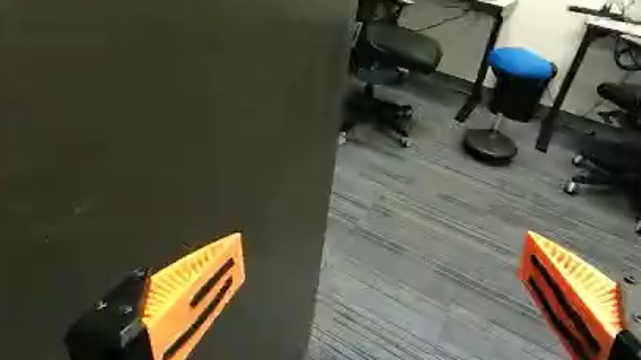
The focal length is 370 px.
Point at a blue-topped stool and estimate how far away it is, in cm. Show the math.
Position in the image: (523, 74)
Edges: (477, 157), (529, 51)
Span in the image = sqrt((529 - 477)^2 + (157 - 51)^2) = 118 px
True span: about 60.5 cm
Distance = focal length * true span / span in the image = 370 * 60.5 / 118 = 189.7 cm
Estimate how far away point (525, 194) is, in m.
1.912
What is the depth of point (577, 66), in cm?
241.4
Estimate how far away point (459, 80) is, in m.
3.061
